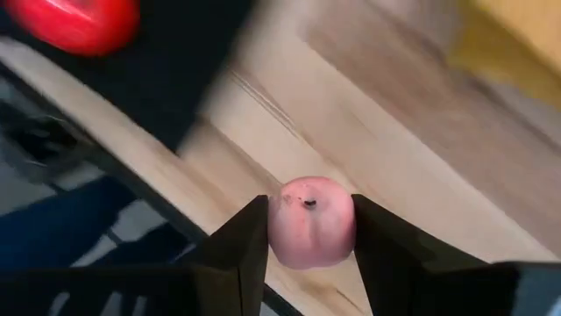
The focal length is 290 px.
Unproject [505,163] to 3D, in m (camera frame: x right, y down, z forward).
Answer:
(0.121, 0.003, 0.156)

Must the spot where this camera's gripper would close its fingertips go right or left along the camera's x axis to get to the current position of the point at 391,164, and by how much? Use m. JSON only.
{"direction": "right", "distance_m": 0.055}

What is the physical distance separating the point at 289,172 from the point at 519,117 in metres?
0.13

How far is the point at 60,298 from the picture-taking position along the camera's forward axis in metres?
0.04

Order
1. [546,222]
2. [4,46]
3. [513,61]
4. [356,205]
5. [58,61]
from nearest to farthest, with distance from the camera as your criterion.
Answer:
[356,205] < [513,61] < [546,222] < [58,61] < [4,46]

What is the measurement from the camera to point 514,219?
16.5cm

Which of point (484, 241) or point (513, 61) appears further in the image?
point (484, 241)

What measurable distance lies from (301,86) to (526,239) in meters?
0.16

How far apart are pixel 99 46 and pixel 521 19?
0.22 m

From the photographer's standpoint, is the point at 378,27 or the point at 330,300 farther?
the point at 330,300

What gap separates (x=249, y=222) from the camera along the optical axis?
3.18 inches

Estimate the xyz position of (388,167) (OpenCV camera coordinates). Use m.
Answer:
(0.064, 0.005, 0.177)

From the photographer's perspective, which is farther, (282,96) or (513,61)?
(282,96)

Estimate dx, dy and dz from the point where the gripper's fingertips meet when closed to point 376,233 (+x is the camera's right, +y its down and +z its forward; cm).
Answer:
(1.4, 0.2, -3.0)

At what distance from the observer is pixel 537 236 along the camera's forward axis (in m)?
0.17

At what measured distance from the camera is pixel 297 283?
9.38 inches

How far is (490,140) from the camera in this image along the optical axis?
154 mm

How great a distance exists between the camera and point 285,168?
201 millimetres

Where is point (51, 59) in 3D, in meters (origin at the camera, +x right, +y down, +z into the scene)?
(-0.171, -0.073, 0.205)

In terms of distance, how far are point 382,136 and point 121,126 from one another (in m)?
0.20

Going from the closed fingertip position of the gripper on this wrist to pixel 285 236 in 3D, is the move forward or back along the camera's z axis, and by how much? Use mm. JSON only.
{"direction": "back", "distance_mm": 21}

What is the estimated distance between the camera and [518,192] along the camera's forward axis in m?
0.16

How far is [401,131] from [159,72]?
0.516ft

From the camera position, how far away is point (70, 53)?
19.9 cm

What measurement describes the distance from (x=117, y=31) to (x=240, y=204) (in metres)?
0.14

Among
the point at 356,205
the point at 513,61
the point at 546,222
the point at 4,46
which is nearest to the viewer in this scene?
the point at 356,205

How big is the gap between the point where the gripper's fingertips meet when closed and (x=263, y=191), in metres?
0.11
